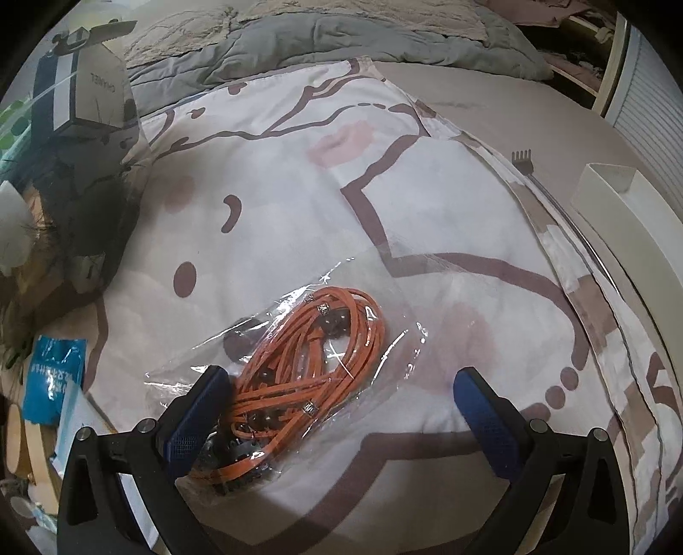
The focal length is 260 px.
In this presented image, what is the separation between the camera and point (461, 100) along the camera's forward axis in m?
0.26

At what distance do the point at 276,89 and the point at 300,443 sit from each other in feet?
1.04

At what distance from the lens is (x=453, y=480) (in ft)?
0.23

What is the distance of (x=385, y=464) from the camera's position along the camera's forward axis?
0.248 feet

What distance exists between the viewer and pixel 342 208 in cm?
13.5

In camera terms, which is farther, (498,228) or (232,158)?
(232,158)

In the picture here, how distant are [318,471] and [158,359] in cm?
8.5

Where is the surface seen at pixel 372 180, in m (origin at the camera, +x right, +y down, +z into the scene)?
(0.018, -0.065, 0.144)

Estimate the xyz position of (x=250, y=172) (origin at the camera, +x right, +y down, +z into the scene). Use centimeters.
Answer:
(-6.2, -8.0, 15.8)

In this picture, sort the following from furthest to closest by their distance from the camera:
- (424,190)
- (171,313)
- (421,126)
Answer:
(421,126), (424,190), (171,313)

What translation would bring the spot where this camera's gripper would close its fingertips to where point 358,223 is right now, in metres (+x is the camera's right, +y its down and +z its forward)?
(0.007, -0.070, 0.001)

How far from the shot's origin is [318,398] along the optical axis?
0.287 feet

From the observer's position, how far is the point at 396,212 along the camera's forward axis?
0.13m

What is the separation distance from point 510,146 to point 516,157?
3.3 cm

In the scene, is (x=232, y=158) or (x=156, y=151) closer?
(x=232, y=158)

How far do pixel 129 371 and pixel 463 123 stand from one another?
344 millimetres

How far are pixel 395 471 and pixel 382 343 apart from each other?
49 mm

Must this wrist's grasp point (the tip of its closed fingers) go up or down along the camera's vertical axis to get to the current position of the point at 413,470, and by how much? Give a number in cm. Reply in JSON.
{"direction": "down", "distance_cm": 2.7}

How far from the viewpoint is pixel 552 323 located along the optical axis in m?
0.09

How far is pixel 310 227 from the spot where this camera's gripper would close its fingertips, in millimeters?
70

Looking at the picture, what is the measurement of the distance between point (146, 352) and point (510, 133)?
37.5cm

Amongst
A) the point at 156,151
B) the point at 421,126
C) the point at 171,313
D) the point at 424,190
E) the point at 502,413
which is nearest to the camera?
the point at 502,413

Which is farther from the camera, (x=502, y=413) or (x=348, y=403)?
(x=348, y=403)

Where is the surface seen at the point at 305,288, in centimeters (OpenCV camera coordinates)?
(-1.6, -0.1, 11.2)

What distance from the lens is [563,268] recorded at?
9.8 centimetres

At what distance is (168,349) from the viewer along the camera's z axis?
0.10m

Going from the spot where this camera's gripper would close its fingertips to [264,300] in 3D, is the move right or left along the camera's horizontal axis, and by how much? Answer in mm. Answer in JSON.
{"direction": "left", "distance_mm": 34}
